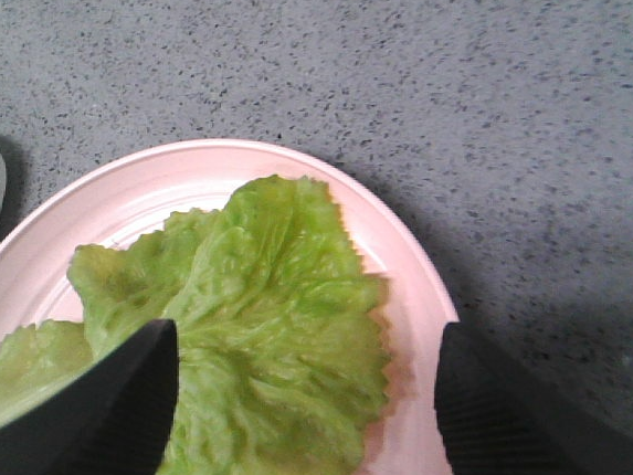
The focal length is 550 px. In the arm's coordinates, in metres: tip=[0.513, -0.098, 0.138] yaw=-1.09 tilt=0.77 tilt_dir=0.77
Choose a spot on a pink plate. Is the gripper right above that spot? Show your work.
Pink plate: pixel (124, 200)
Going straight down, the gripper lands at: (362, 386)
Error right in the picture ≈ -0.096 m
Error up in the picture ≈ 0.074 m
Picture right, in the arm's axes = (cos(yaw), sin(yaw)) = (cos(-1.09), sin(-1.09)) = (0.462, -0.887)
Picture up, in the arm's axes = (-sin(yaw), cos(yaw)) = (0.887, 0.462)
Move = error right × picture right + error up × picture up = -0.096 × (0.462, -0.887) + 0.074 × (0.887, 0.462) = (0.021, 0.119) m
Goal = tip + move = (0.513, -0.098) + (0.021, 0.119) = (0.534, 0.021) m
Distance to move = √(0.021² + 0.119²) = 0.121 m
Lined up (within 0.02 m)? 0.121 ≥ 0.02, so no
